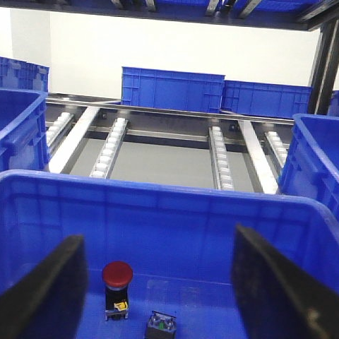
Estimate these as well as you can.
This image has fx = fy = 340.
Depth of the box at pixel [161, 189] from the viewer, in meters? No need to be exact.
0.44 meters
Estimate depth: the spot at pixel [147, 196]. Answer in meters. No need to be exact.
0.45 meters
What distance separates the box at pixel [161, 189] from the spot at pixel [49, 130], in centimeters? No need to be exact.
61 centimeters
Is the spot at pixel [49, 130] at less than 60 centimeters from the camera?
Nope
